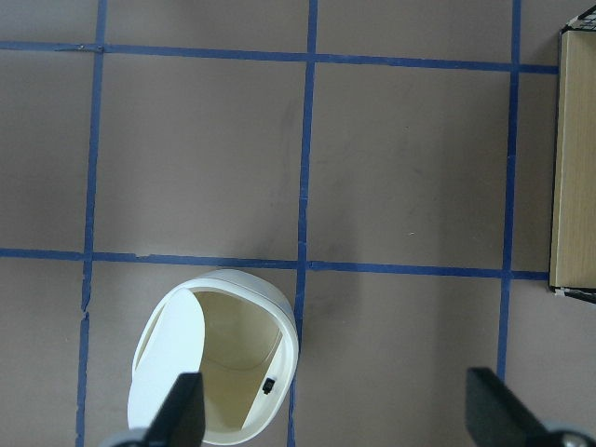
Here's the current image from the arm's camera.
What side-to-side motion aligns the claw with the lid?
0.12 meters to the left
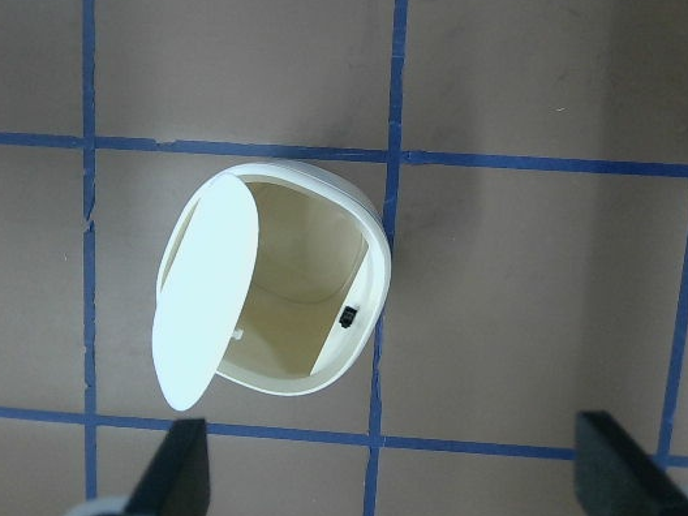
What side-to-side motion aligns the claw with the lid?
0.09 meters to the left
